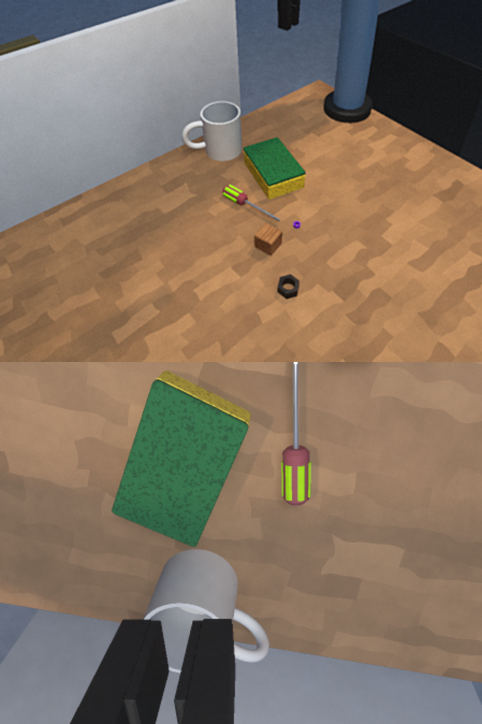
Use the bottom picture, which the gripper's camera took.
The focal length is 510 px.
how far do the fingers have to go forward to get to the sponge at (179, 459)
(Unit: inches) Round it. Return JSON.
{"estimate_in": 10}
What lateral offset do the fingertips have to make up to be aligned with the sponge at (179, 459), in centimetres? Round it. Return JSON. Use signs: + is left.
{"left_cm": 5}
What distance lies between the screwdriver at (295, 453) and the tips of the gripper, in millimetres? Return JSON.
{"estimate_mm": 276}
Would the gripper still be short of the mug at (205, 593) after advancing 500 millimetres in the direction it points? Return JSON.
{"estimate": false}
